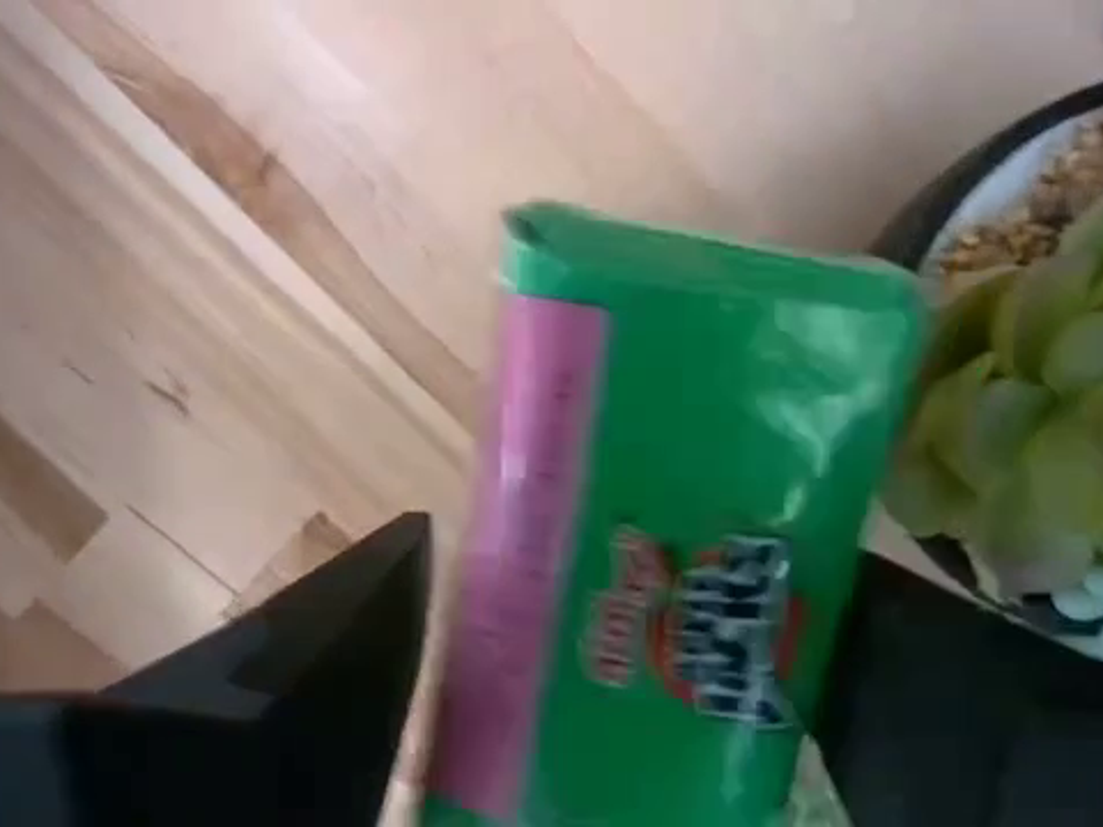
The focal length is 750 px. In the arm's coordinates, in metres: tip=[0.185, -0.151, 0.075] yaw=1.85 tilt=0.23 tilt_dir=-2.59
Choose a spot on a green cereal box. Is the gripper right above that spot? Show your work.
Green cereal box: pixel (695, 529)
Where the gripper would land: (608, 549)
Offset right in the image ≈ 0.007 m
Offset up in the image ≈ 0.011 m
Image right, in the arm's axes = (cos(yaw), sin(yaw)) = (cos(1.85), sin(1.85)) = (-0.276, 0.961)
Image up, in the arm's axes = (-sin(yaw), cos(yaw)) = (-0.961, -0.276)
Move = offset right × image right + offset up × image up = 0.007 × (-0.276, 0.961) + 0.011 × (-0.961, -0.276) = (-0.013, 0.004) m
Goal = tip + move = (0.185, -0.151) + (-0.013, 0.004) = (0.172, -0.147) m
Length of the move = √((-0.013)² + 0.004²) = 0.014 m
Lined up (within 0.02 m)? 0.014 < 0.02, so yes
